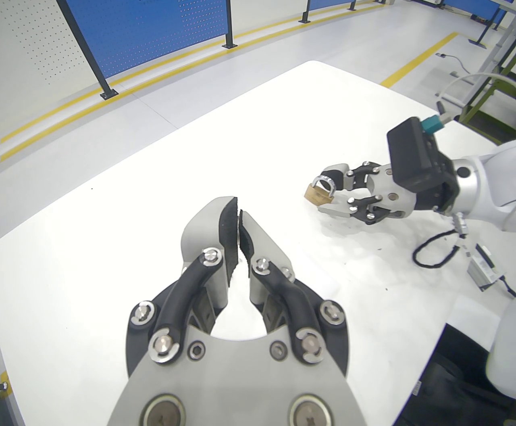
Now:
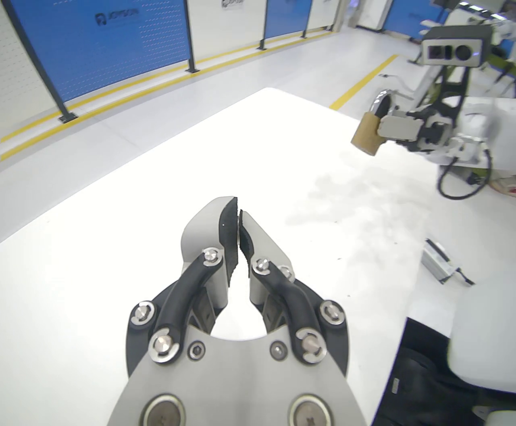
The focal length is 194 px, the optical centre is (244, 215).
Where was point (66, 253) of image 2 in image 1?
[107, 219]
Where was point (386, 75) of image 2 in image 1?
[443, 54]
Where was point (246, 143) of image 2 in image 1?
[285, 120]
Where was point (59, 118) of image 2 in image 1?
[101, 95]
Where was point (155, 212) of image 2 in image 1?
[189, 186]
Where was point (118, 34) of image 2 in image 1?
[158, 8]
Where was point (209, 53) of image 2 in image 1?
[248, 26]
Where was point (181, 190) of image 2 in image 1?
[215, 165]
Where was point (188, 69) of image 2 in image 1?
[224, 44]
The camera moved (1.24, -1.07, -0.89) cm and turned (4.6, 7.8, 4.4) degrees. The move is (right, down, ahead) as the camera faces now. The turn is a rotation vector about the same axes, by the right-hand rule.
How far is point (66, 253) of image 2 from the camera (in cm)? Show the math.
Same point in image 1: (107, 219)
Lens distortion: too large to triangulate
Estimated depth ≈ 30.5 cm
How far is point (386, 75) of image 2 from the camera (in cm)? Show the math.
Same point in image 1: (443, 54)
Lens distortion: too large to triangulate
Estimated depth ≈ 263.1 cm
